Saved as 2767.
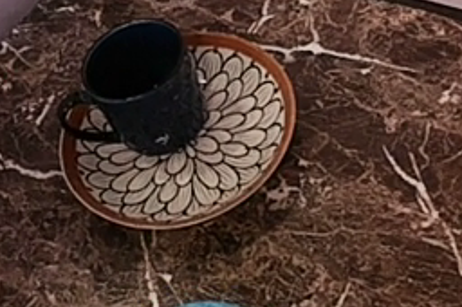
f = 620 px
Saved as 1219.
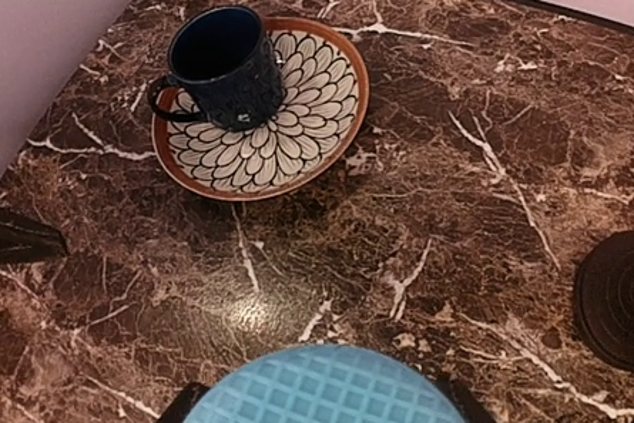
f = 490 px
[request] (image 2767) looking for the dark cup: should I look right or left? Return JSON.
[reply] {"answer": "left"}
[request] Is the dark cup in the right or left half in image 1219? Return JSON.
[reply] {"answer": "left"}
